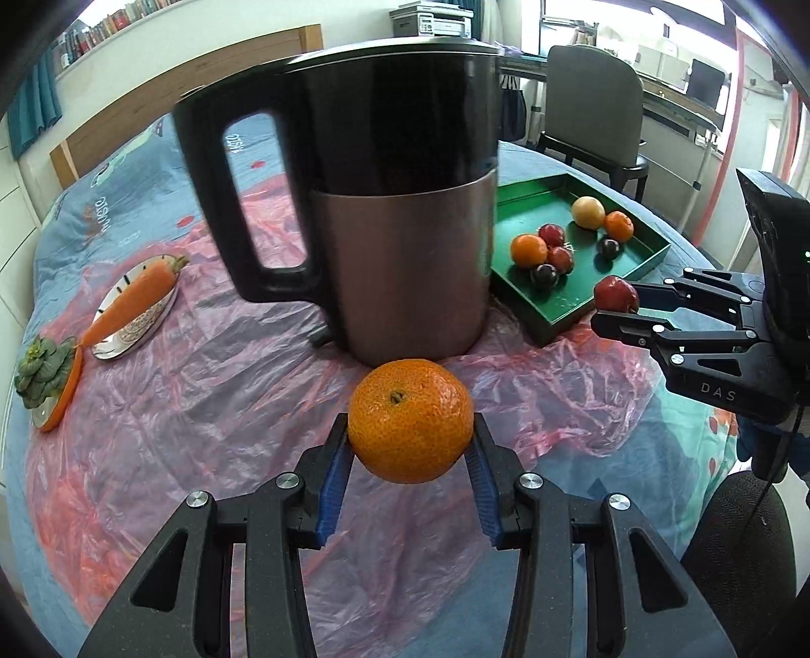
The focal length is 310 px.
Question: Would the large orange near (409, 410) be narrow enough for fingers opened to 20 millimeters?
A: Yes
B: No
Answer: B: No

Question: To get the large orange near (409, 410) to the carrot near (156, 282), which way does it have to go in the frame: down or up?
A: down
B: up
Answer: B: up

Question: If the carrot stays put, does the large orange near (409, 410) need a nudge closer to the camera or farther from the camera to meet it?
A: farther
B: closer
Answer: A: farther

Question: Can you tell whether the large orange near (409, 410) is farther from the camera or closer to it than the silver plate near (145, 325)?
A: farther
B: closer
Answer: B: closer

